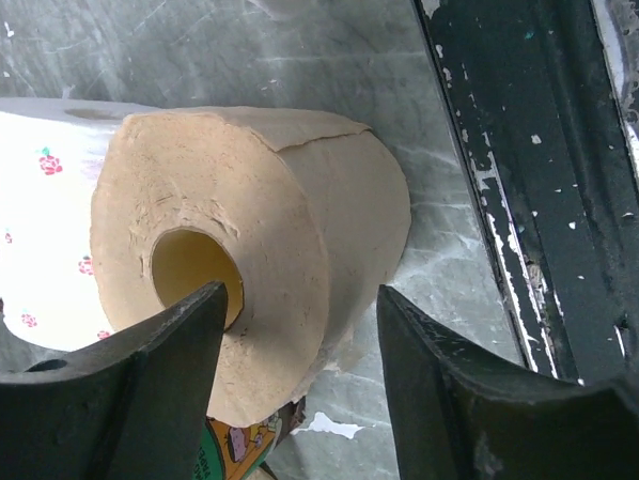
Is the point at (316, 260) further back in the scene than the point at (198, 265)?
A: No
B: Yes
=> A
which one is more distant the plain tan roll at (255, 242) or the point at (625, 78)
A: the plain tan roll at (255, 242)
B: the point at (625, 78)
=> B
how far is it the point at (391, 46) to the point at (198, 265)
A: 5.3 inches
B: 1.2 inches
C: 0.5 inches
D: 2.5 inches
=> A
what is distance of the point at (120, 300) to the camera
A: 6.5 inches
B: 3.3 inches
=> A
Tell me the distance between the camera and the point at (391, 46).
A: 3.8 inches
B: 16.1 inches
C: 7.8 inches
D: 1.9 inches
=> C
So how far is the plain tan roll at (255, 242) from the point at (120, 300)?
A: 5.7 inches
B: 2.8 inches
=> B
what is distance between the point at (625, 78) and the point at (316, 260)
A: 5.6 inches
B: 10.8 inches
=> A
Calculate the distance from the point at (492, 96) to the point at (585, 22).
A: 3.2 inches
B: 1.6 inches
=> B
